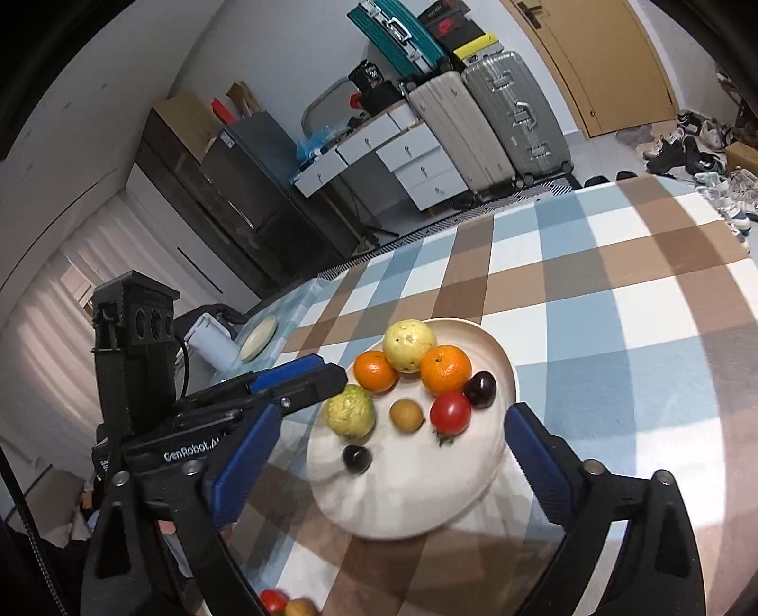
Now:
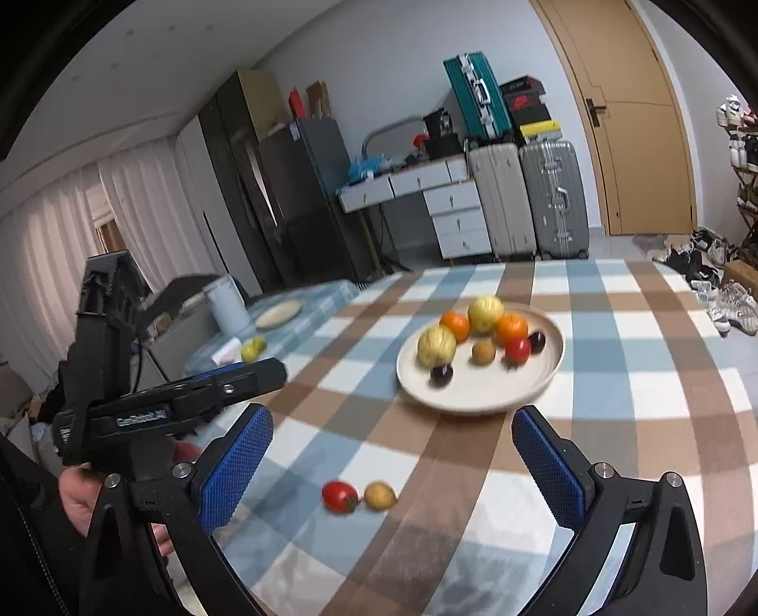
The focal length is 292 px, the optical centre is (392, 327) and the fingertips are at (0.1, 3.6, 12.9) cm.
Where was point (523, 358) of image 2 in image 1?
[458, 427]
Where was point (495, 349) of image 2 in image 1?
[422, 408]
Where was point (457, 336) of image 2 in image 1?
[373, 391]
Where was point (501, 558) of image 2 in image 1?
out of view
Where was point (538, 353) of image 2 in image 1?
[486, 408]
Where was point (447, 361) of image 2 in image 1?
[362, 433]
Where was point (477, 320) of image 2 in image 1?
[395, 363]
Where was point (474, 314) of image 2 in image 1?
[391, 355]
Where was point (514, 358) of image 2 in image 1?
[444, 429]
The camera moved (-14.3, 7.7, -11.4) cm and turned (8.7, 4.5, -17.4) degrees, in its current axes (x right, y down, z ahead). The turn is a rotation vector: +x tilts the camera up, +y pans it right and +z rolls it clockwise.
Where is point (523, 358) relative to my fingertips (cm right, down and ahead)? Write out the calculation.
Same point in image 1: (458, 427)
Lens distortion: small
With the camera's turn undone = (458, 427) rotated by (-8.7, -4.5, 17.4) degrees = (397, 491)
Disparity in y = 491 - 358 = 133 px
Pixels from centre = 491 - 327 = 164 px
Depth = (focal length * move down - pixels from centre * move ahead) / disparity = (292 * 7.7 - 164 * (-11.4)) / 133 = (2248.4 - (-1869.6)) / 133 = 4118 / 133 = 31.0 cm
Right of the camera ≈ 15.0 cm
Down from the camera ≈ 3.6 cm
From the fingertips = (right, down, depth) - fingertips = (15.0, 3.6, 31.0) - (0.1, 3.6, 12.9) = (14.9, 0.0, 18.1) cm
Between the fingers? no
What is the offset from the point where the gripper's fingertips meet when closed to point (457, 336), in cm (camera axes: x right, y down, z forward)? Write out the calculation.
Same point in image 1: (373, 391)
Lens distortion: small
With the camera's turn undone = (373, 391) rotated by (-8.7, -4.5, 17.4) degrees = (322, 427)
Disparity in x = 322 - 457 = -135 px
Pixels from centre = 322 - 392 = -70 px
Depth = (focal length * move right - pixels from centre * move ahead) / disparity = (292 * (-14.3) - (-70) * (-11.4)) / (-135) = (-4175.6 - 798) / (-135) = -4973.6 / (-135) = 36.8 cm
Right of the camera ≈ 8.4 cm
Down from the camera ≈ 1.1 cm
From the fingertips = (right, down, depth) - fingertips = (8.4, 1.1, 36.8) - (0.1, 3.6, 12.9) = (8.3, -2.5, 23.9) cm
Between the fingers? no
